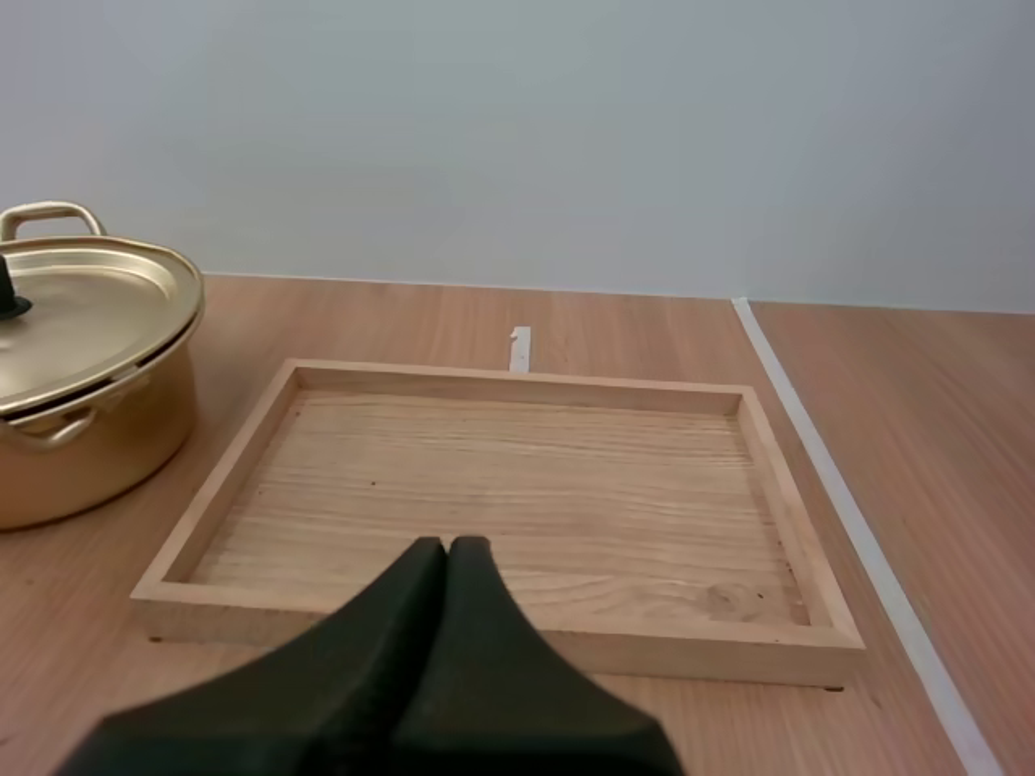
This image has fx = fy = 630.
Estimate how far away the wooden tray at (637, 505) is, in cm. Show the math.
True size ≈ 25.9 cm
Edge pixels: (194, 500), (817, 538)
Apparent size = sqrt((817 - 194)^2 + (538 - 500)^2) = 624 px
Depth = focal length * true size / apparent size = 630 * 25.9 / 624 = 26.1 cm
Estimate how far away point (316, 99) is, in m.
0.407
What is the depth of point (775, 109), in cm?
39.8
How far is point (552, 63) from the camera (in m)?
0.388
